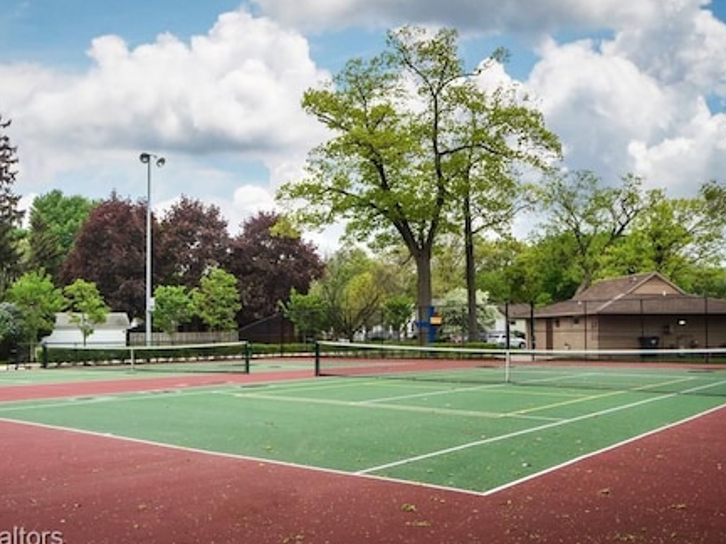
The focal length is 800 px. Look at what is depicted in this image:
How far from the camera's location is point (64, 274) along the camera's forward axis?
207 feet

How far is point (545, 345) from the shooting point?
4440cm

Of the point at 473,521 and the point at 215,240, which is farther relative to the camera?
the point at 215,240

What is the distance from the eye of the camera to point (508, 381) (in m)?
21.4

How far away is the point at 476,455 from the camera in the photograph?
9.16 metres

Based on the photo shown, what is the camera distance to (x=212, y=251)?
62.4m

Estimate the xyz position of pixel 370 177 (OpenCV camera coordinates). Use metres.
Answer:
(0.40, -5.04, 42.43)

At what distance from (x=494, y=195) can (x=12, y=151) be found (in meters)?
42.8

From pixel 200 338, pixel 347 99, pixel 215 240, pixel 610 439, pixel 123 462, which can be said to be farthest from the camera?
pixel 215 240

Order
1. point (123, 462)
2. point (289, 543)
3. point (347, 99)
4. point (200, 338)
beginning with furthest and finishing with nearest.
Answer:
point (200, 338)
point (347, 99)
point (123, 462)
point (289, 543)

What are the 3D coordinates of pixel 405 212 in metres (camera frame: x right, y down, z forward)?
(2.21, -3.07, 41.22)

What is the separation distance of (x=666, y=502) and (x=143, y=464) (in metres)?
5.38

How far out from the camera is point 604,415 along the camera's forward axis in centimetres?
1351

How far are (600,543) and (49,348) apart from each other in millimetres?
34692

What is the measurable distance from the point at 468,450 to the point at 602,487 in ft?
7.49

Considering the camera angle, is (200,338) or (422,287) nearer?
(422,287)

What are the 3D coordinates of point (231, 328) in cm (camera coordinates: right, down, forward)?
(-863, 368, 5207)

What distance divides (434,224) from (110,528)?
37266mm

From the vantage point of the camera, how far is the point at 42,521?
6183 mm

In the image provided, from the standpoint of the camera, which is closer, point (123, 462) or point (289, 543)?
point (289, 543)

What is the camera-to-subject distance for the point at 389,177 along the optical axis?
4277 cm

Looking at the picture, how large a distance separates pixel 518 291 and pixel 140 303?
29.2 m

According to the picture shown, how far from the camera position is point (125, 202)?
62.9 m
